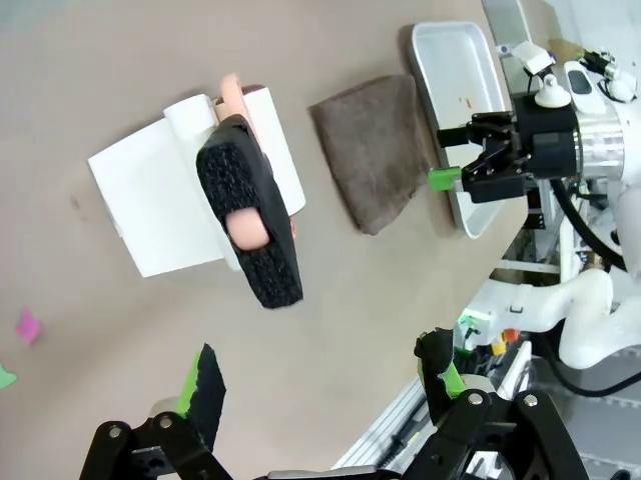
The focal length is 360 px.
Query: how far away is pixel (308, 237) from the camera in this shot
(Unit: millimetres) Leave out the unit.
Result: 374
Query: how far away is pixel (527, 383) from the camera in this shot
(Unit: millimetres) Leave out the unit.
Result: 1202
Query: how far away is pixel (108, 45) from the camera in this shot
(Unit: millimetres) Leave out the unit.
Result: 215
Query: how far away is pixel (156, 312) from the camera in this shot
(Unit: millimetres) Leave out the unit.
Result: 271
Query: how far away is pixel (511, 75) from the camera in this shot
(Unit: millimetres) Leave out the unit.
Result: 2667
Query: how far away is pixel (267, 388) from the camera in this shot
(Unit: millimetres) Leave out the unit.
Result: 354
